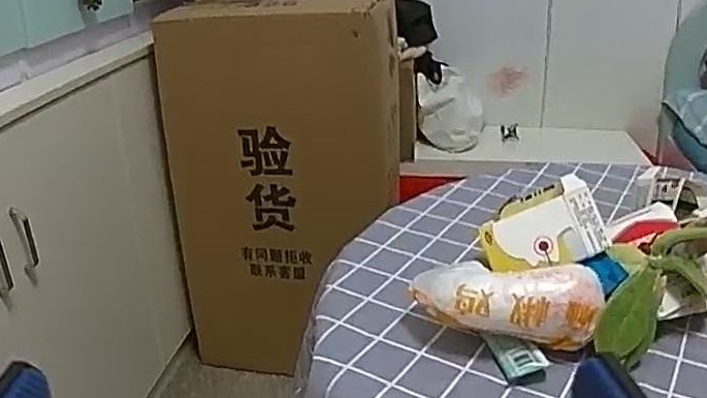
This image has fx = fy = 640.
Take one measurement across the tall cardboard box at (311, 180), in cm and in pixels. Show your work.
Actual size ≈ 46.4 cm
Edges: (173, 189), (397, 176)
Size in the image = √((397 - 173)² + (189 - 176)²) = 224 px
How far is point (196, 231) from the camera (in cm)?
134.9
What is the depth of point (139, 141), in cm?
122.3
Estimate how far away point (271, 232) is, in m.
1.306
